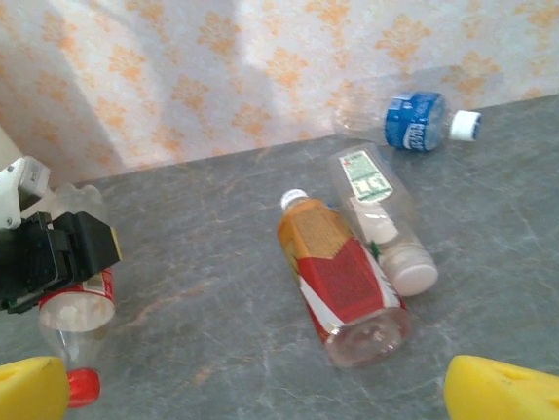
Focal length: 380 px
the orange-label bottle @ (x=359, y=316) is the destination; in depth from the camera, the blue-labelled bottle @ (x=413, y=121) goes closer
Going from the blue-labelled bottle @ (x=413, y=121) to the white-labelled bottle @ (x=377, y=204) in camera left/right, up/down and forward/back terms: 62 mm left, 94 mm down and 72 mm back.
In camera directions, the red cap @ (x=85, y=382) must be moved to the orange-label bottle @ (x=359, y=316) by 202 mm right, 58 mm up and 31 mm back.
